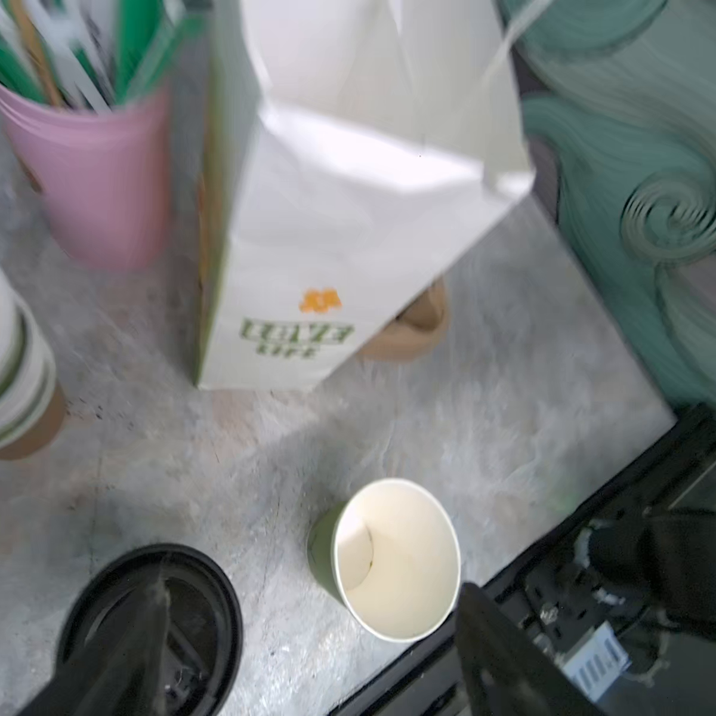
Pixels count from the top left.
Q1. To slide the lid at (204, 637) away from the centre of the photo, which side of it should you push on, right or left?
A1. right

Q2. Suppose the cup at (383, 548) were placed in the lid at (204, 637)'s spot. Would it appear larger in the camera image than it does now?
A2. yes

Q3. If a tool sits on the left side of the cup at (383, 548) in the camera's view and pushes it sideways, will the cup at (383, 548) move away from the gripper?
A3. yes

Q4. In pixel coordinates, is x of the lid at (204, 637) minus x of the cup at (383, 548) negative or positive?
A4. negative

